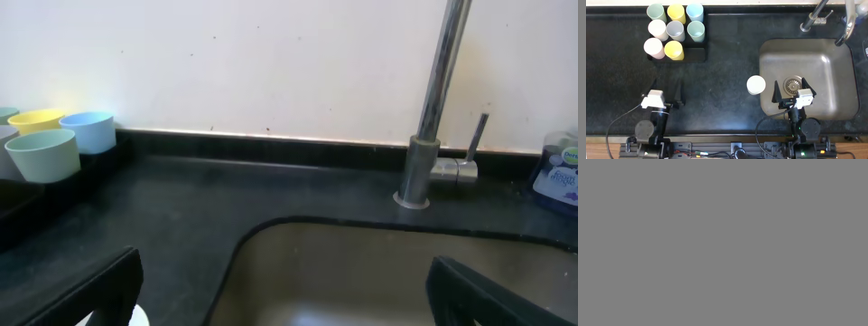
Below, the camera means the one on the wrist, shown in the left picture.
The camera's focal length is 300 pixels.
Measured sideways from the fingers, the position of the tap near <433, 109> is 17.4 cm right.
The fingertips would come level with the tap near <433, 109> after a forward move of 28.1 cm.
